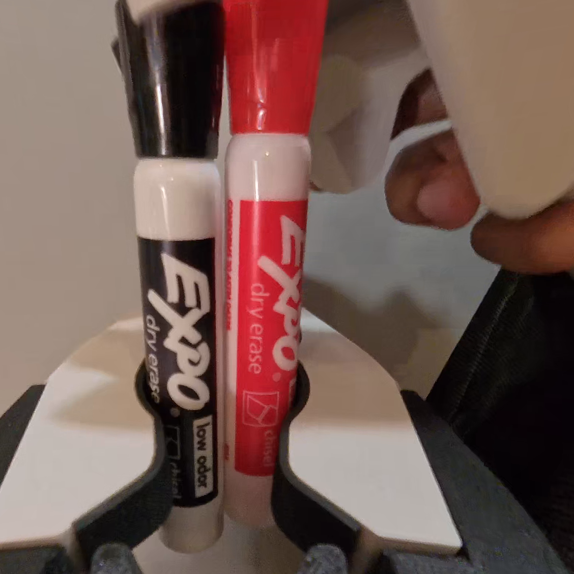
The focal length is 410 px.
Query: Is the separation between the surface at [149, 271] and the camera under 10 centimeters?
Result: yep
Query: How far from the surface at [479, 434] is the surface at [284, 57]? Report lengths in cm.
Result: 25.1
Query: Tell me how far into the scene the surface at [143, 93] sits, measured from the camera. Report lengths in cm.
Result: 7.0
Query: Does the gap between the lens and the surface at [479, 434] exceed 19 centimeters?
Result: yep
